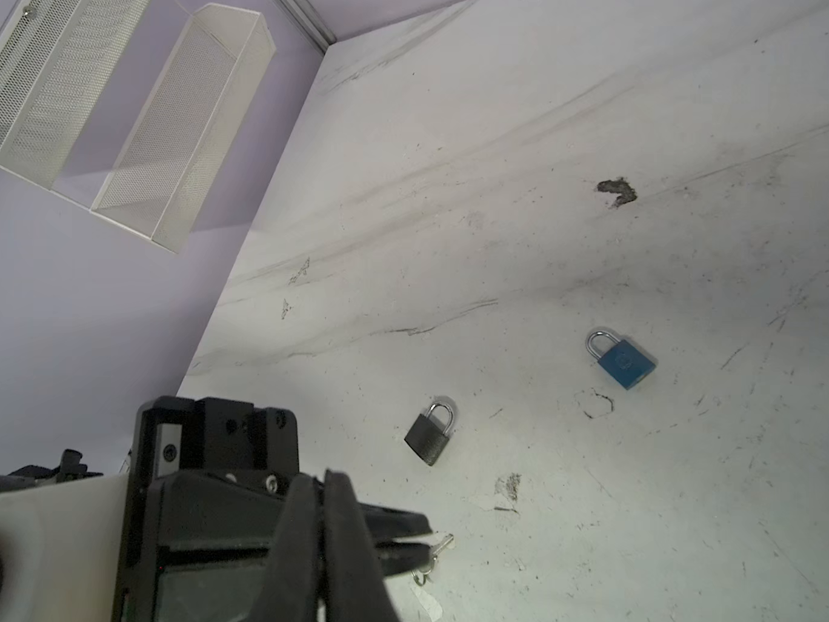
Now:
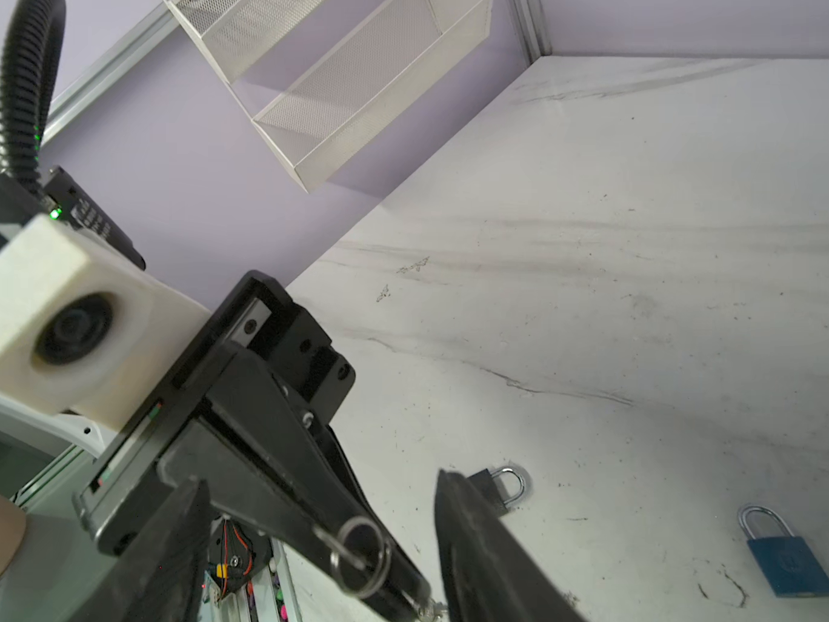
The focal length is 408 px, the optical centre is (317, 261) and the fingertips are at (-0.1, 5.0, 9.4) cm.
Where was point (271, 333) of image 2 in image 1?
[193, 439]
